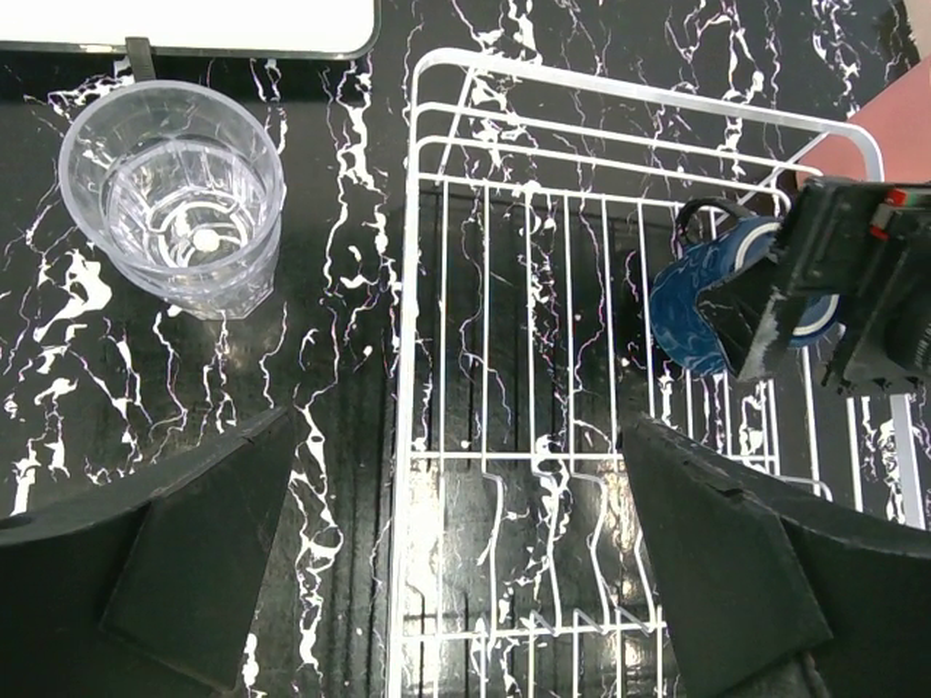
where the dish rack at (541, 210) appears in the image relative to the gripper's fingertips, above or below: Above.
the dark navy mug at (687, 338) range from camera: 377mm.
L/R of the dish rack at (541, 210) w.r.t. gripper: Right.
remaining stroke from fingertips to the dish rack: 277mm.
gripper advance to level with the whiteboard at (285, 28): 313mm.
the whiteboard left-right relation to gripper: Left.
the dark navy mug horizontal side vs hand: Right.
